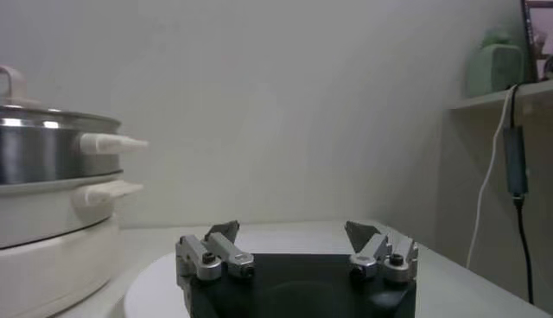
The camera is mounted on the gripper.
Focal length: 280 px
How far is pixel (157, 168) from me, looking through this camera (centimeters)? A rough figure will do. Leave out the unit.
66
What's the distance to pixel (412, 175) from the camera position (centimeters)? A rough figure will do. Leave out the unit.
77
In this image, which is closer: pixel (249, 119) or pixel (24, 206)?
pixel (24, 206)
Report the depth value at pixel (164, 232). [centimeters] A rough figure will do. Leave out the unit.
62
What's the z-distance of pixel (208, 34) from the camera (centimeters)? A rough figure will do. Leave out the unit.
65
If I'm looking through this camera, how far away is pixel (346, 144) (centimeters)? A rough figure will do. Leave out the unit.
73
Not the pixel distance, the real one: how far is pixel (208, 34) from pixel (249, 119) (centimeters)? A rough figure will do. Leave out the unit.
22
